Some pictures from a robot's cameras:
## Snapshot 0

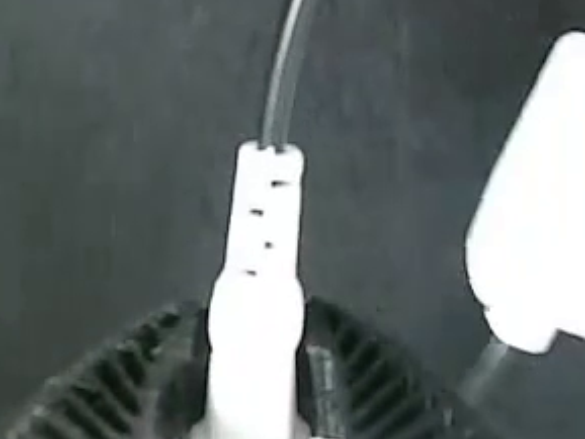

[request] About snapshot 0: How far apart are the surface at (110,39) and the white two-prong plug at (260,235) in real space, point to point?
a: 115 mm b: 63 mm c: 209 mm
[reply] b
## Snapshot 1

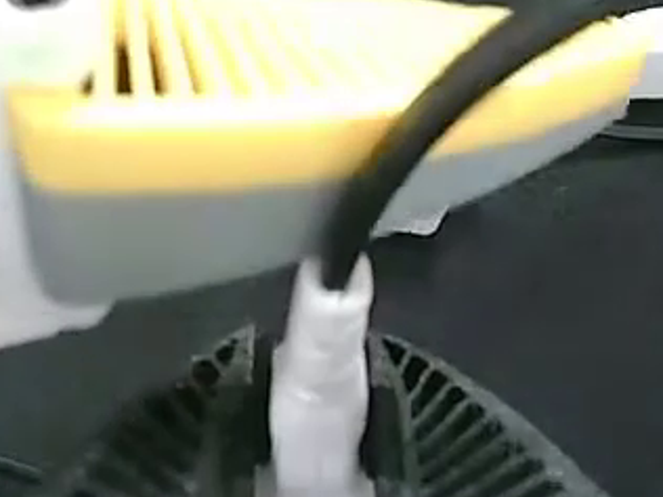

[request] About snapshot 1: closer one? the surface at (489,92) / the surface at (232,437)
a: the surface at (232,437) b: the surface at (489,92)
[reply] b
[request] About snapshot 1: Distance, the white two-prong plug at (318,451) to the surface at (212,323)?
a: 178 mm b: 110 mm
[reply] a
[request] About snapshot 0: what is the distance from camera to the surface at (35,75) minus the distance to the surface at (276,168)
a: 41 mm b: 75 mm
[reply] a
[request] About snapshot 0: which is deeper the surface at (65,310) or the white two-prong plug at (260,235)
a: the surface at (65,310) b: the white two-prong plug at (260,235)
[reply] a
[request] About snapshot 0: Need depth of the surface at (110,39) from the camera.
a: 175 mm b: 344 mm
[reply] a
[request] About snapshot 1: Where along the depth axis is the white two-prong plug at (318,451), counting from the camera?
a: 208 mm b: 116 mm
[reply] b
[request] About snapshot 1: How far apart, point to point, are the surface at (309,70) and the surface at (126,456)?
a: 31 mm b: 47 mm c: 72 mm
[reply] b
